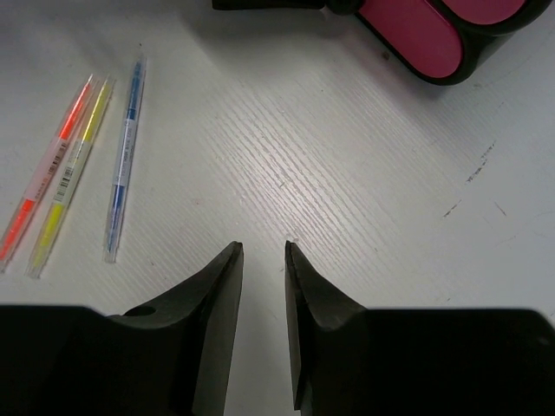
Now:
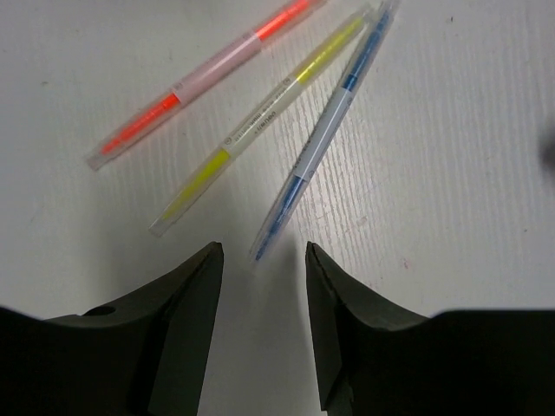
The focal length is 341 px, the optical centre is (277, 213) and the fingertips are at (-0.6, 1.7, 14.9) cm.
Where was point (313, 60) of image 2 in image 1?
[88, 122]
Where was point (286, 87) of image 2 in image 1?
[79, 146]
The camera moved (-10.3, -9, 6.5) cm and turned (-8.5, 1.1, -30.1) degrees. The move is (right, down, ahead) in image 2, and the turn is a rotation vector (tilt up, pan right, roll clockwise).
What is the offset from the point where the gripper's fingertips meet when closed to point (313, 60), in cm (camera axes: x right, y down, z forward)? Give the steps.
In image 1: (88, 122)
Lens distortion: small
Without the rotation = (88, 122) rotated by (8.5, -1.1, 30.1) degrees = (156, -28)
Shift in x = 156 - 313 = -157 px
Pixels from centre = 156 - 277 = -121 px
Depth = (focal length * move right - pixels from centre * move ahead) / shift = (341 * (-10.3) - (-121) * 6.5) / (-157) = (-3512.3 - (-786.5)) / (-157) = -2725.8 / (-157) = 17.4 cm
Right of the camera = (x - centre x) * depth / focal length = (313 - 277) * 17.4 / 341 = 1.8 cm
Down from the camera = (y - centre y) * depth / focal length = (60 - 213) * 17.4 / 341 = -7.8 cm
Offset = (right, down, depth) - fingertips = (1.8, -7.8, 17.4) - (-0.6, 1.7, 14.9) = (2.4, -9.5, 2.5) cm
Would the fingertips close on that exact spot? no
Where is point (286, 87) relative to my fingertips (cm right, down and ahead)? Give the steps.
In image 1: (79, 146)
Lens distortion: small
Without the rotation = (79, 146) rotated by (8.5, -1.1, 30.1) degrees = (136, -8)
Shift in x = 136 - 286 = -150 px
Pixels from centre = 136 - 277 = -141 px
Depth = (focal length * move right - pixels from centre * move ahead) / shift = (341 * (-10.3) - (-141) * 6.5) / (-150) = (-3512.3 - (-916.5)) / (-150) = -2595.8 / (-150) = 17.3 cm
Right of the camera = (x - centre x) * depth / focal length = (286 - 277) * 17.3 / 341 = 0.5 cm
Down from the camera = (y - centre y) * depth / focal length = (87 - 213) * 17.3 / 341 = -6.4 cm
Offset = (right, down, depth) - fingertips = (0.5, -6.4, 17.3) - (-0.6, 1.7, 14.9) = (1.1, -8.1, 2.4) cm
Would the fingertips close on that exact spot? no
